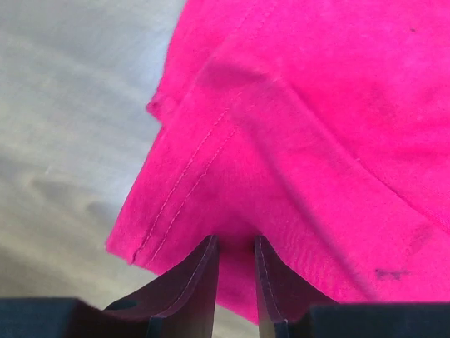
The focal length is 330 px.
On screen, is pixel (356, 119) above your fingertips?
yes
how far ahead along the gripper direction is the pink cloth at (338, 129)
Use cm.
2.8 cm
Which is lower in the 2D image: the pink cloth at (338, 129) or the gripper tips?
the gripper tips
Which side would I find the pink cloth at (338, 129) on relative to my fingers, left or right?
right
